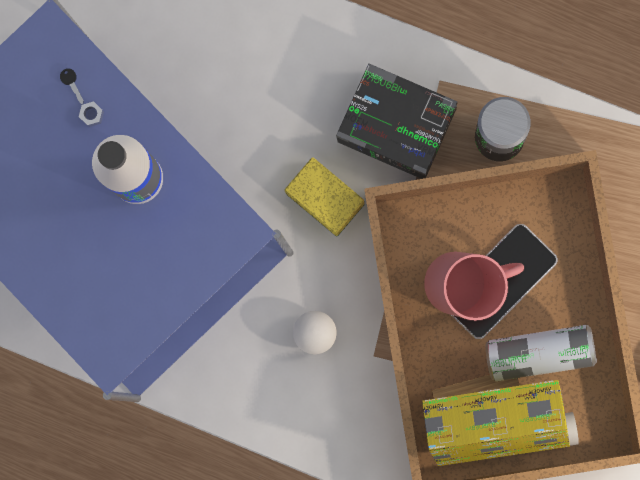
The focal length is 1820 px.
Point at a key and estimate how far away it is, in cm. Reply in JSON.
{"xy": [70, 81], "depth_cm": 219.5}
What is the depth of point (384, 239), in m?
2.40
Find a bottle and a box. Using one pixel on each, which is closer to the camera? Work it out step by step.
Bottle: pixel (127, 169), depth ≈ 202.0 cm
Box: pixel (396, 121), depth ≈ 235.7 cm
Compare the depths: 202.0 < 235.7
Answer: bottle
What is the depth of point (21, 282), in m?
2.18
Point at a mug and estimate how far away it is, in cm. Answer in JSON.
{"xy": [468, 284], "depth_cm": 236.9}
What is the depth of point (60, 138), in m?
2.19
